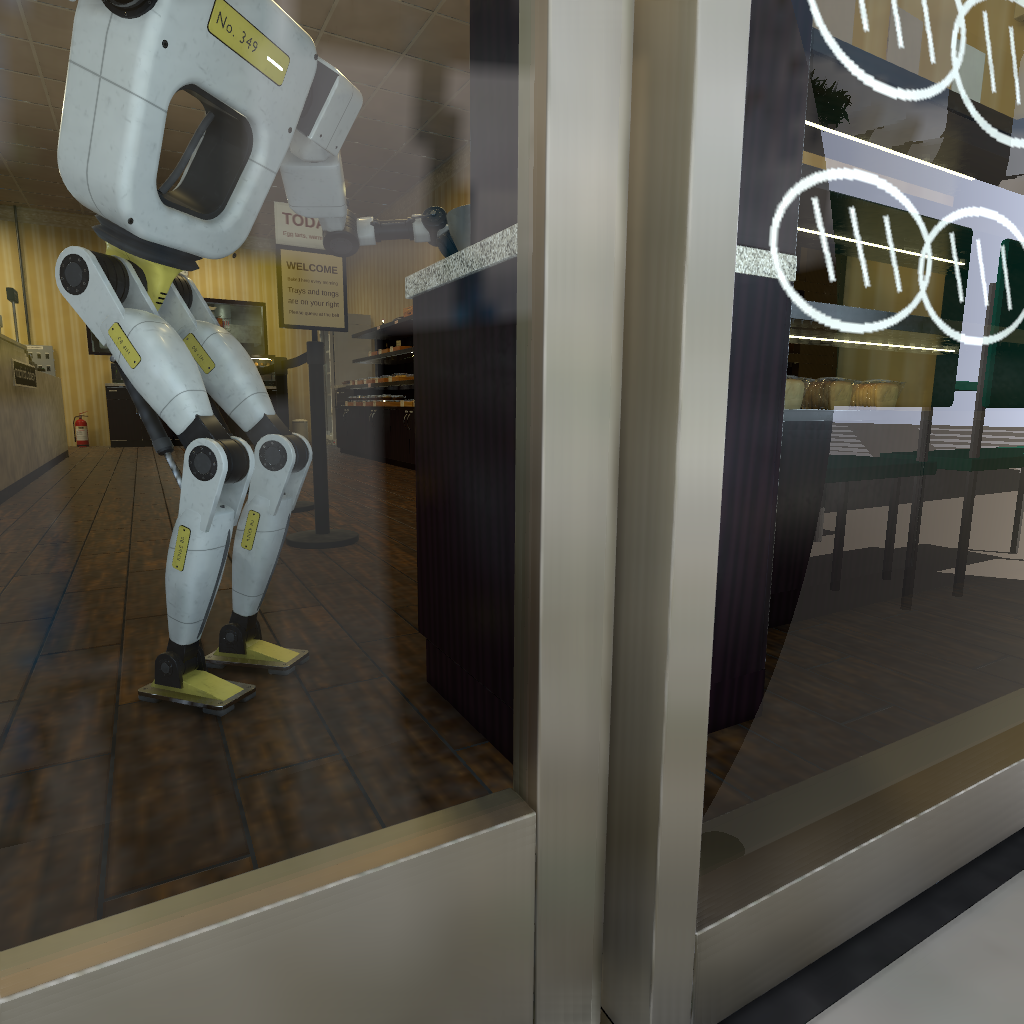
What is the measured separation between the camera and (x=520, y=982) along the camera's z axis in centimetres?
57.1

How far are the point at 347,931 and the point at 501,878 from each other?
0.427ft

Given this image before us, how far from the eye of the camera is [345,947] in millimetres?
480

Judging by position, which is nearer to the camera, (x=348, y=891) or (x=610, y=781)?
(x=348, y=891)

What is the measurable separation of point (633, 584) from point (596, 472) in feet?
0.365

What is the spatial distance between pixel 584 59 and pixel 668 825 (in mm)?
621

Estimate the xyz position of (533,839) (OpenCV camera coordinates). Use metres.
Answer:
(0.018, 0.281, 0.555)

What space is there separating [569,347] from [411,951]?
49.0 cm

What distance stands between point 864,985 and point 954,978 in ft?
0.343

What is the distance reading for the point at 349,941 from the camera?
18.94 inches

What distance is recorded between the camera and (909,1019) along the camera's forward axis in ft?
2.169

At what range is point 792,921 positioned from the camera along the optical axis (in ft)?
2.261

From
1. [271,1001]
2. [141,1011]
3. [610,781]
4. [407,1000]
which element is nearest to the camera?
[141,1011]

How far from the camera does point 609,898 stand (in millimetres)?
639

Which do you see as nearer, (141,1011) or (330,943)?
(141,1011)

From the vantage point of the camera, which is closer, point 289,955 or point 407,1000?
point 289,955

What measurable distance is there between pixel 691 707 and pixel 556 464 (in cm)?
24.6

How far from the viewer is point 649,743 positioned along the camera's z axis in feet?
1.865

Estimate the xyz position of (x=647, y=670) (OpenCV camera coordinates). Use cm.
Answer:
(11.8, 13.8, 56.4)

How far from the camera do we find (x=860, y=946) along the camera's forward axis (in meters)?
0.748

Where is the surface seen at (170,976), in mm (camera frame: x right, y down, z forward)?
(-222, 302, 420)

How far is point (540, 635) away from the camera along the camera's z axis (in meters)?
0.528

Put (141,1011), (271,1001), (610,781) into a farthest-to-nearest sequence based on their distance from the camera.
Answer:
(610,781) → (271,1001) → (141,1011)
